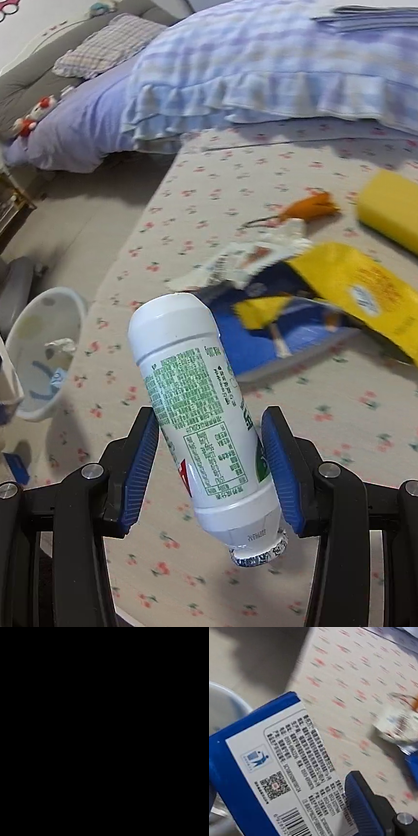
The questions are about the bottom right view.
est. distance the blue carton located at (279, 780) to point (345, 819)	1.7 inches
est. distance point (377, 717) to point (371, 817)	9.3 inches
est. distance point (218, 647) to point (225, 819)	24.6 inches
